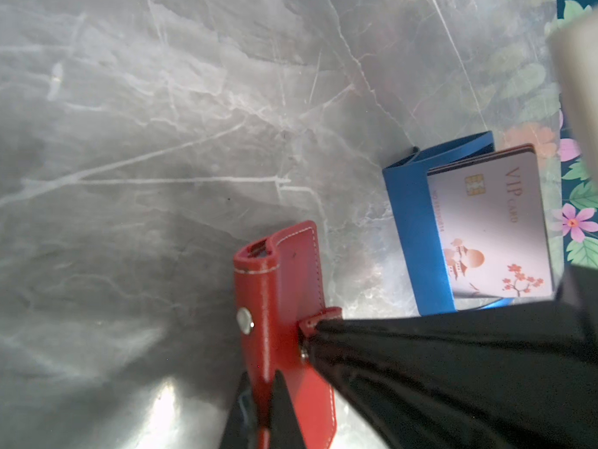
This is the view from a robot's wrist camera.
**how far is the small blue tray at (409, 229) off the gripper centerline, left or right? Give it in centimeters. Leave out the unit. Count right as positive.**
+8.9

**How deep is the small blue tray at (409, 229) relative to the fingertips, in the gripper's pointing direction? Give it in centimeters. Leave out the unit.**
10.2

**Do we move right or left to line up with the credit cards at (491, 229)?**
right

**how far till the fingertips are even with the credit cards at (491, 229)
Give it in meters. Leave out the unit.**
0.090

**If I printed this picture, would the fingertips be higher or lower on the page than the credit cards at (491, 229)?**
lower

